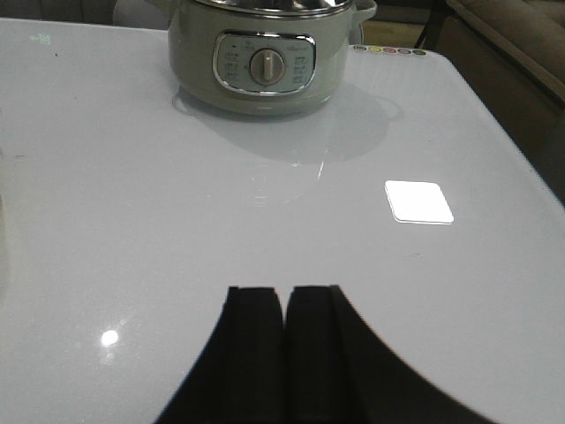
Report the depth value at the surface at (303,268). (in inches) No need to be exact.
Relative to the camera, the surface at (303,268) sits at a depth of 15 in.
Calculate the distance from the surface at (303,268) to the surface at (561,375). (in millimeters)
The actual distance between the surface at (303,268) and the surface at (561,375) is close to 217 mm.
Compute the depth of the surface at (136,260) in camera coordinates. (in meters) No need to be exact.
The surface at (136,260) sits 0.38 m from the camera.
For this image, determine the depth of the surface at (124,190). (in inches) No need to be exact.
The camera sees the surface at (124,190) at a depth of 18 in.
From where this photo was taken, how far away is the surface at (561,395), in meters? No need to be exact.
The surface at (561,395) has a depth from the camera of 0.33 m.
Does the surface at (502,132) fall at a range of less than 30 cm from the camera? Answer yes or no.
No
